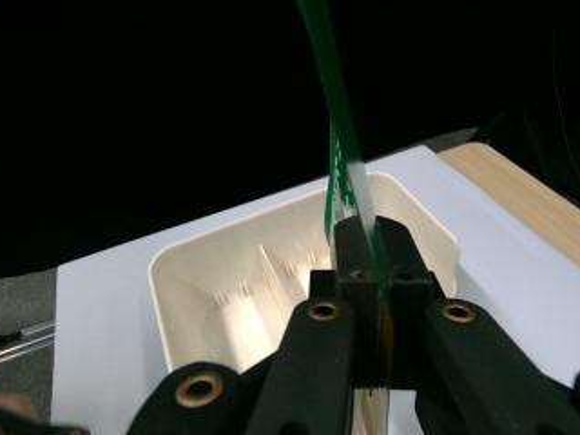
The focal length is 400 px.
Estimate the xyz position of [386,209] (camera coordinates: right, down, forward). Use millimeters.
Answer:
(101, -8, 401)

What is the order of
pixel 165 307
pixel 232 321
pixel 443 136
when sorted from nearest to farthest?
pixel 165 307, pixel 232 321, pixel 443 136

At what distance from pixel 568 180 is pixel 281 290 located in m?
1.385

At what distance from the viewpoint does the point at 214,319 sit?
396 mm

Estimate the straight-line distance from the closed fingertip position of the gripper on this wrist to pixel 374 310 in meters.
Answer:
0.040

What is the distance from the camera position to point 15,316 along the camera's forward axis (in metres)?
1.309

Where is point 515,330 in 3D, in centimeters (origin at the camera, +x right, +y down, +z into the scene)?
(20.7, 10.4, 34.2)

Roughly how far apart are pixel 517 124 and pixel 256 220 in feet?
4.459

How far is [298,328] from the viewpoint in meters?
0.064

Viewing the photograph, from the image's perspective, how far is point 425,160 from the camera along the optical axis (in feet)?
1.803

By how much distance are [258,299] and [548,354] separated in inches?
10.72

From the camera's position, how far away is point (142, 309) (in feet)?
1.393

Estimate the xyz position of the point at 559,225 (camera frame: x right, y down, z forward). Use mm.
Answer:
(334, 10, 458)

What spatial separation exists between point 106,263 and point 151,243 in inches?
2.09

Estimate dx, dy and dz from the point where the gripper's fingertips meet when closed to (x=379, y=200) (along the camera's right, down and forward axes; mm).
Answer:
(74, -24, 293)

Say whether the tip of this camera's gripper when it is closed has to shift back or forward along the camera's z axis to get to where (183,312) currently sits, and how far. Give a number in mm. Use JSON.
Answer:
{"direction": "forward", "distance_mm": 247}

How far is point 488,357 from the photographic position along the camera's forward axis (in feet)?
0.180

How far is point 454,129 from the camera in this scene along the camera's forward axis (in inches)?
54.39

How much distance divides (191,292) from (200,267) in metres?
0.028

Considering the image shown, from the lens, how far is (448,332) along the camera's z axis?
61 millimetres

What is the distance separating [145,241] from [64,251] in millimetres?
777

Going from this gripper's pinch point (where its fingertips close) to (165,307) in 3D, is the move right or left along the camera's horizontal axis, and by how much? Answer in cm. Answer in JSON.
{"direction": "left", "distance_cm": 11.7}

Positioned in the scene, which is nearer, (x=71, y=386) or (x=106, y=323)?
(x=71, y=386)

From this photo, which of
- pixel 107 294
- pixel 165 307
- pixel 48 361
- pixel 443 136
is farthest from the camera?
pixel 443 136

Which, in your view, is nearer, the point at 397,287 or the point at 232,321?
the point at 397,287

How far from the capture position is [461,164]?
57.2 cm

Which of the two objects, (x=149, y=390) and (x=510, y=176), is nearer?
(x=149, y=390)
